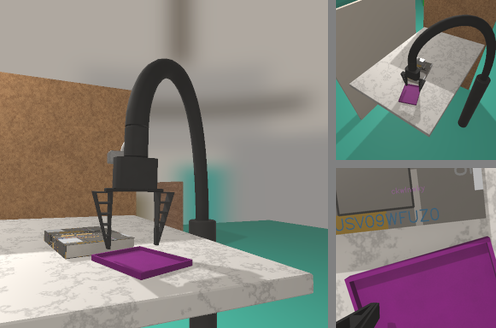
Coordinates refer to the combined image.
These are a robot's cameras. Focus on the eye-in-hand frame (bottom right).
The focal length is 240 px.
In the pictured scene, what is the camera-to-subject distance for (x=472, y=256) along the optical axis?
6.79 inches

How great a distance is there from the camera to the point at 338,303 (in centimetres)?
19.5

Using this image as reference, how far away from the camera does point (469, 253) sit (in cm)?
17.3

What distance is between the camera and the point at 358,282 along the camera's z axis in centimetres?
18.7

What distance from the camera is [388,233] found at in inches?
7.14

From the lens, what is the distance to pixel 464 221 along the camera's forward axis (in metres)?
0.172

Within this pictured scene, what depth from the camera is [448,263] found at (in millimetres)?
176

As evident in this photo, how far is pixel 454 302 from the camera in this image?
0.180 metres

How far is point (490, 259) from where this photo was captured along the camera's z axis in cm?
16.9
